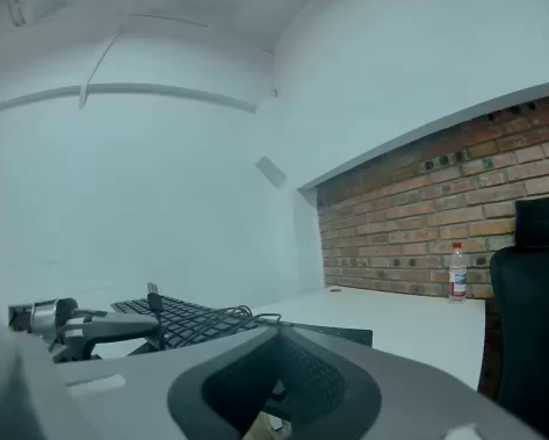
Input: Is it the case that pixel x=273, y=246 lies farther from the camera than pixel x=395, y=347?
Output: Yes
Input: Of the two, pixel x=144, y=107 and pixel x=405, y=316, which is closest to the camera? Reply in plain English.
Output: It's pixel x=405, y=316.
Input: what is distance of pixel x=404, y=287 to the camera
Round it. Reply in plain English.
Output: Pixel x=404, y=287 sits about 69 centimetres away.
Input: Who's farther from the camera here, pixel x=303, y=132 or pixel x=376, y=214? Reply in plain English.
Output: That would be pixel x=303, y=132.
